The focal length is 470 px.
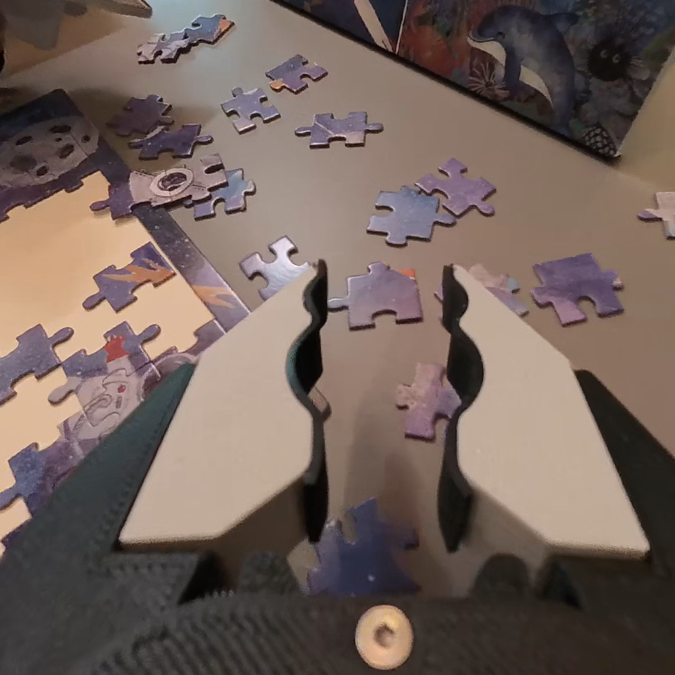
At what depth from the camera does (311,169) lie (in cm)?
25.5

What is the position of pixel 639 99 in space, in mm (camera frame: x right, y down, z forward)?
(141, -111, 197)

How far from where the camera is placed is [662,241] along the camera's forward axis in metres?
0.196

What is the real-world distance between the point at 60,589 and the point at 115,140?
0.293 m

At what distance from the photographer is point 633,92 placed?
198 millimetres

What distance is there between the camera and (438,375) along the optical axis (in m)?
0.186

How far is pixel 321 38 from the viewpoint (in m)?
0.312

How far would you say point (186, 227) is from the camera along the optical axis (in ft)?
0.819

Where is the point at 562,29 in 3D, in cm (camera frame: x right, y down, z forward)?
(11.0, -15.1, 21.0)

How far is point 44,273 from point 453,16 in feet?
0.838

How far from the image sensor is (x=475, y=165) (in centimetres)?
23.7

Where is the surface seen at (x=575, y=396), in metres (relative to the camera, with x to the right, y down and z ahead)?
(0.044, 0.010, 0.083)

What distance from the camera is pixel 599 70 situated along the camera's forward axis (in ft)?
0.672

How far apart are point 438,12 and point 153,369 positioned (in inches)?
9.57

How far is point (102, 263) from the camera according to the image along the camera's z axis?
0.247 metres
